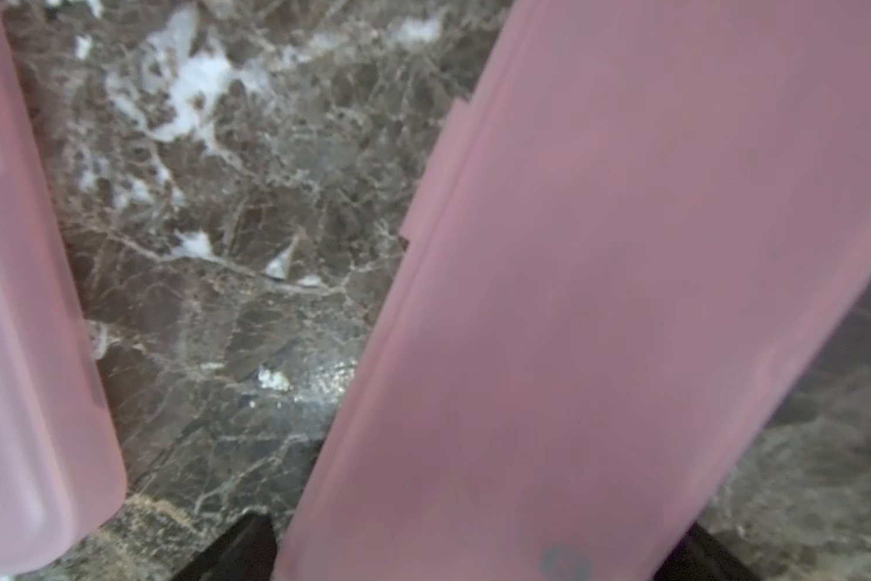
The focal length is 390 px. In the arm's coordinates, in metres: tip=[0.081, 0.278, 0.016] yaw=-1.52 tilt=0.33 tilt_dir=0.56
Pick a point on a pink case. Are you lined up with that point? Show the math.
Pink case: at (10, 456)
Where the gripper would land: (462, 508)
Error right in the picture ≈ -0.112 m
Error up in the picture ≈ 0.015 m
Picture right, in the arm's axes = (cos(yaw), sin(yaw)) = (cos(-1.52), sin(-1.52)) = (0.051, -0.999)
Picture up, in the arm's axes = (-sin(yaw), cos(yaw)) = (0.999, 0.051)
Move = error right × picture right + error up × picture up = -0.112 × (0.051, -0.999) + 0.015 × (0.999, 0.051) = (0.009, 0.113) m
Goal = tip + move = (0.081, 0.278) + (0.009, 0.113) = (0.090, 0.391) m
Distance to move = √(0.009² + 0.113²) = 0.113 m
Lined up (within 0.02 m)? 0.113 ≥ 0.02, so no
